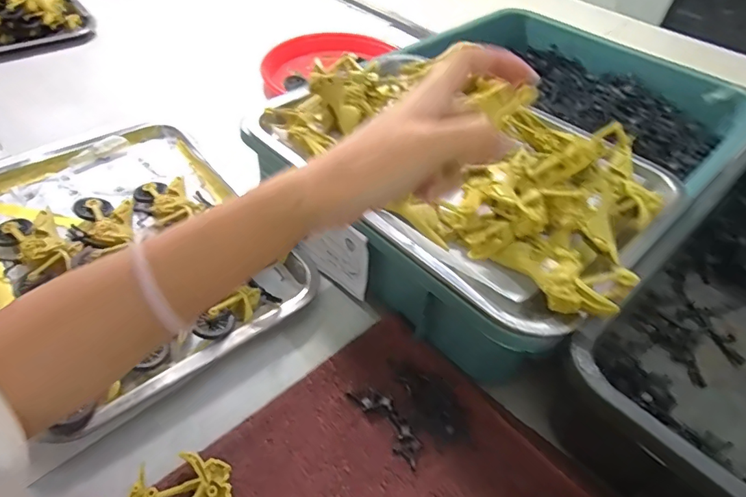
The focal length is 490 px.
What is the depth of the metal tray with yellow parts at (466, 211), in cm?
44.7
